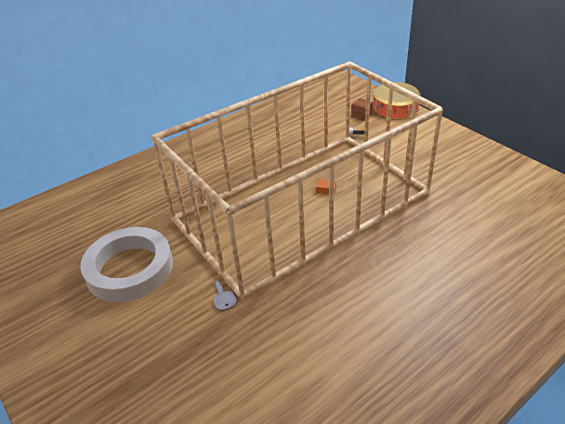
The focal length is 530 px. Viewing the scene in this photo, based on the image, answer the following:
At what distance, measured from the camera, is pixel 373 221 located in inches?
28.56

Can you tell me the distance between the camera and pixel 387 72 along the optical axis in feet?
8.168

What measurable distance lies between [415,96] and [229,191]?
0.990 feet

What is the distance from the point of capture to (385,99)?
0.932 metres

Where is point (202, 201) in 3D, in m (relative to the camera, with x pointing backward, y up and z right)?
(-0.770, 0.016, -0.116)

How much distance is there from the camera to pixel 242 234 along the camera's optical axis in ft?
2.408

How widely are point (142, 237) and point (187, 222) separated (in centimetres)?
6.1

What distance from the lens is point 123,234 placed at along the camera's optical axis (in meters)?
0.712

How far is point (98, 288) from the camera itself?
0.644 metres

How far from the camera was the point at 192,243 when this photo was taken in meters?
0.716

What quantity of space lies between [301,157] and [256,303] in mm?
297

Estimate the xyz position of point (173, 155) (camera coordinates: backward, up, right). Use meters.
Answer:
(-0.632, 0.067, -0.129)

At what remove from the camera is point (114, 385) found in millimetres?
566

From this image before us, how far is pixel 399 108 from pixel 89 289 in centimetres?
58.6

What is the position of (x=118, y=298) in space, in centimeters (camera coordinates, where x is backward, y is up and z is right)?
(-65.0, -10.6, -19.9)

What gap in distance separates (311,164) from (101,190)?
0.331 meters

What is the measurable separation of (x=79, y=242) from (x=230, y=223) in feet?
0.950

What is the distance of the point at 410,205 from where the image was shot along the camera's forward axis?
0.762m
